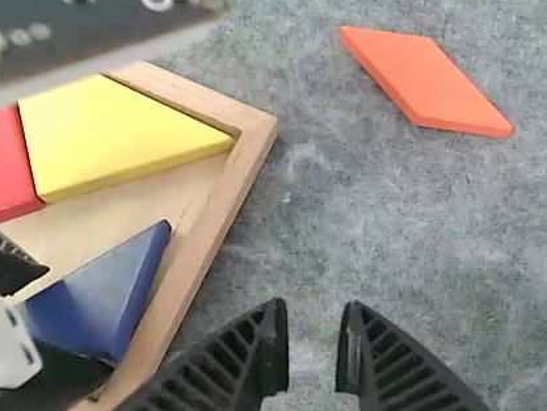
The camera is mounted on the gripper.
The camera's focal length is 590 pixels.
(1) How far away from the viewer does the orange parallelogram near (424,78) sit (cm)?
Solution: about 22.2 cm
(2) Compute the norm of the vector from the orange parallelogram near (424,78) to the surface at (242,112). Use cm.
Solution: about 7.0 cm
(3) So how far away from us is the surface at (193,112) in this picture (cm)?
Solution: about 21.8 cm
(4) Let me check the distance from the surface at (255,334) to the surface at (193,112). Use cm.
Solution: about 12.0 cm
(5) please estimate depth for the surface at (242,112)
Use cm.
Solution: about 21.6 cm
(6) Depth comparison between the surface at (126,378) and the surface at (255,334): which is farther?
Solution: the surface at (126,378)
